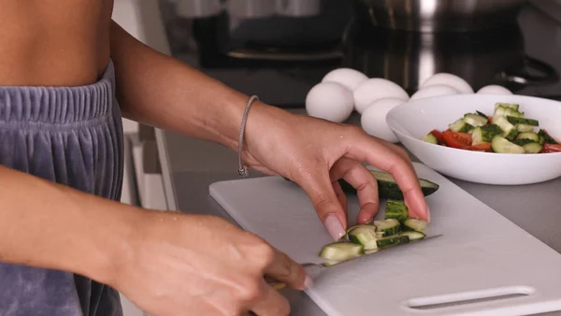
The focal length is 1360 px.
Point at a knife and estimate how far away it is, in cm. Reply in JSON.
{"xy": [322, 267], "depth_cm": 109.4}
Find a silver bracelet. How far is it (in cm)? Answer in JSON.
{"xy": [240, 139], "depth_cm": 122.4}
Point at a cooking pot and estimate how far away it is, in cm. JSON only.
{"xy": [445, 57], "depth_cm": 167.6}
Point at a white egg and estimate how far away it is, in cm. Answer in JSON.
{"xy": [377, 93], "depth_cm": 144.9}
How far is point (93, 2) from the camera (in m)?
1.090
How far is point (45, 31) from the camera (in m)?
1.060
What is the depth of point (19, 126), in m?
1.039
